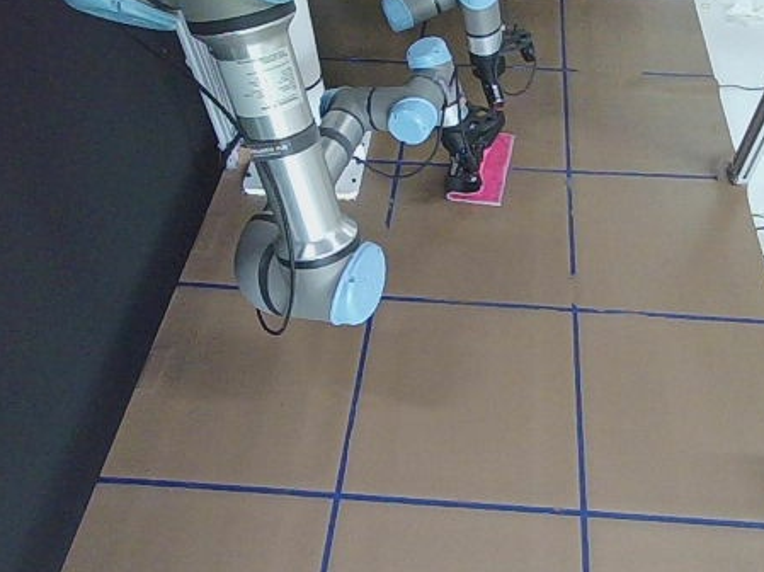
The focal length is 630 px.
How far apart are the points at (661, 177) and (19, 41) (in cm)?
123.5
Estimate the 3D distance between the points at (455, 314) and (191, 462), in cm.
54.0
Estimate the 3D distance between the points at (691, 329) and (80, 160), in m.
1.127
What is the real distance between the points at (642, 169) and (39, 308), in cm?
124.7
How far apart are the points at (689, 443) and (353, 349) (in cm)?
62.7
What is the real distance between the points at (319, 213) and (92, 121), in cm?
56.4
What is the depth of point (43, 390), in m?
1.017
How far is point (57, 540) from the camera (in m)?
1.097
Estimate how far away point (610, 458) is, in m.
1.065
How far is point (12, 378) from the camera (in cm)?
93.9
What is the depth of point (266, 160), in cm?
73.6
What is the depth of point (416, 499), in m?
1.024
